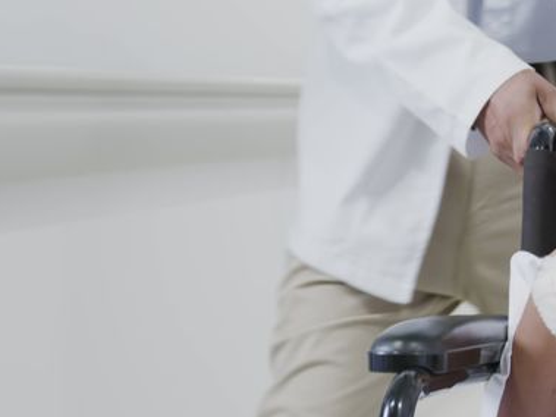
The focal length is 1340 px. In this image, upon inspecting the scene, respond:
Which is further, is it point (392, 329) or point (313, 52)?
point (313, 52)

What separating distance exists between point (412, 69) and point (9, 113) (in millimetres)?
667

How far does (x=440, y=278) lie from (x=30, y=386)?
732mm

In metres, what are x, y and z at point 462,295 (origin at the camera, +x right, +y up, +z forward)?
(0.23, -0.11, 1.62)

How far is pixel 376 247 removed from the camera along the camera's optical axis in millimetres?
1555

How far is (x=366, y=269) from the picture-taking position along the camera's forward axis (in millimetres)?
1547

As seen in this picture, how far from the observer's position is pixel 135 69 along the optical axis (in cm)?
227

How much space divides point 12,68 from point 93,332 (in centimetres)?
51

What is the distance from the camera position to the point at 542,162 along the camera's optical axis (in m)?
1.31

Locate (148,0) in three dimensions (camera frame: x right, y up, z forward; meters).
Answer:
(-0.22, 0.36, 2.34)

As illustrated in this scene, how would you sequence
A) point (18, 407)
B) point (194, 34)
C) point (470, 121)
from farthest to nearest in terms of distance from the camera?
point (194, 34) > point (18, 407) > point (470, 121)

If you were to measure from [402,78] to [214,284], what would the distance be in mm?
1214

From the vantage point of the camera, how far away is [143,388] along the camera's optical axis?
2.33 metres

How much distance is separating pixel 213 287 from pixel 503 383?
1.47m

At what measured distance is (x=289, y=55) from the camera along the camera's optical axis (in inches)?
117

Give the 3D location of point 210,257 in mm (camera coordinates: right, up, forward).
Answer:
(-128, -94, 2576)

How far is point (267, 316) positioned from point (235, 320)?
0.18 metres

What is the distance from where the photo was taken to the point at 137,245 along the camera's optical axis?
229cm

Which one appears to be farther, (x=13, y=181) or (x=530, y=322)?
(x=13, y=181)

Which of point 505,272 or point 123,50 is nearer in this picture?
point 505,272

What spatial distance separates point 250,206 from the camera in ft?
9.05

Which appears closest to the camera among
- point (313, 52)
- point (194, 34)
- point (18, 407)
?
point (313, 52)

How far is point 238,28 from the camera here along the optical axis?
8.82 ft
